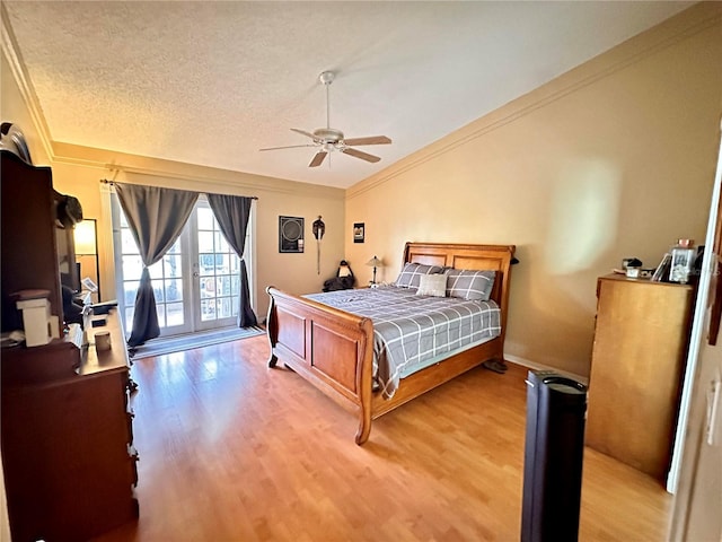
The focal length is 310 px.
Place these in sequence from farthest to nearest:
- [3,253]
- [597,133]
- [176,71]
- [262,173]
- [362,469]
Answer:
1. [262,173]
2. [597,133]
3. [176,71]
4. [362,469]
5. [3,253]

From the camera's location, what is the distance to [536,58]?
8.75 feet

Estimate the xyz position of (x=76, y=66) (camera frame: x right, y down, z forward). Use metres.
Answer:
(-1.96, -1.41, 2.10)

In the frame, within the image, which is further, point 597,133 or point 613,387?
point 597,133

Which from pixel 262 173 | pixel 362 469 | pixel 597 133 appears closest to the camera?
pixel 362 469

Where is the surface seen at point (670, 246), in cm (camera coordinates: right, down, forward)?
(253, -20, 250)

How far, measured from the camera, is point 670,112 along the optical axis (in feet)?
8.07

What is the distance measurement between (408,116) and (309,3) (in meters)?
1.74

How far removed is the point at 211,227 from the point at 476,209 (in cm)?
368

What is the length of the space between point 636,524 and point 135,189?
17.0 ft

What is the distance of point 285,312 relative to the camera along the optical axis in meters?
3.08

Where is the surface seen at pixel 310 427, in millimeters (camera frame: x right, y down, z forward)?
(-382, 1189, 2324)

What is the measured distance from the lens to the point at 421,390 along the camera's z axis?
2.60 m

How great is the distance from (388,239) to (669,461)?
12.6 feet

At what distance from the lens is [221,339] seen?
4180 mm

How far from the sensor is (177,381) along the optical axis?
2.99m

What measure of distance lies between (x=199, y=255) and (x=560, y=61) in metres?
4.73

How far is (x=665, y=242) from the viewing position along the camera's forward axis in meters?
2.53

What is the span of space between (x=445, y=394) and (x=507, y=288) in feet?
4.67

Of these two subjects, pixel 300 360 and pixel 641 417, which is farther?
pixel 300 360

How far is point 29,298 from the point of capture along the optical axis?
121cm

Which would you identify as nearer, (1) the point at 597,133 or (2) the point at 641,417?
(2) the point at 641,417

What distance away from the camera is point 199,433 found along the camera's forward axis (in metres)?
2.23
